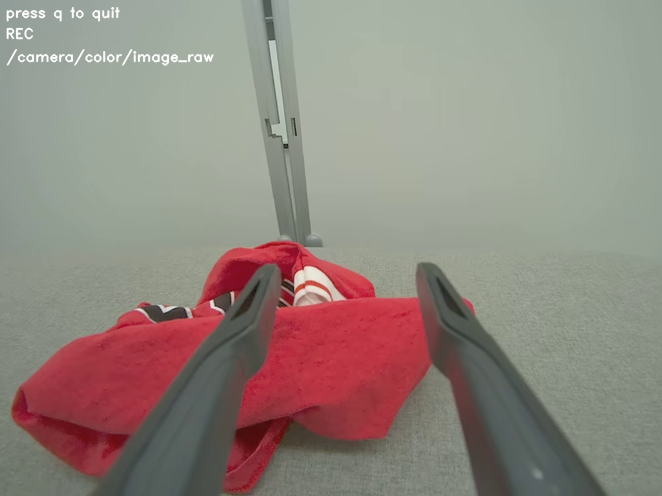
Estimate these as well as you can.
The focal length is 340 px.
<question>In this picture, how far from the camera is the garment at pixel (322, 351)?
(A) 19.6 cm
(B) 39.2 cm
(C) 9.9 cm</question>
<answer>(A) 19.6 cm</answer>
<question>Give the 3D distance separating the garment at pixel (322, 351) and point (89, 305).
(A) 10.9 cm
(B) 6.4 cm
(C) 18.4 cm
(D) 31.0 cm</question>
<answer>(D) 31.0 cm</answer>
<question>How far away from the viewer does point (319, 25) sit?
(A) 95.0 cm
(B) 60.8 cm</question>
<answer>(B) 60.8 cm</answer>
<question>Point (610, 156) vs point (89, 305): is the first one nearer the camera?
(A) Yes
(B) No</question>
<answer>(B) No</answer>
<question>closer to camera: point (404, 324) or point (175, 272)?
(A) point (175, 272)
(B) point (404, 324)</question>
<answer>(B) point (404, 324)</answer>
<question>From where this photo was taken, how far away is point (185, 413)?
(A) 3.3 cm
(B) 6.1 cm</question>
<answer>(B) 6.1 cm</answer>
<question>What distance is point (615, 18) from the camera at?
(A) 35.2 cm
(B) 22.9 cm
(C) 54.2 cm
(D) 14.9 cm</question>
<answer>(C) 54.2 cm</answer>
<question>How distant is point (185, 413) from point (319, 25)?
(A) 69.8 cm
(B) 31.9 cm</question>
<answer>(A) 69.8 cm</answer>
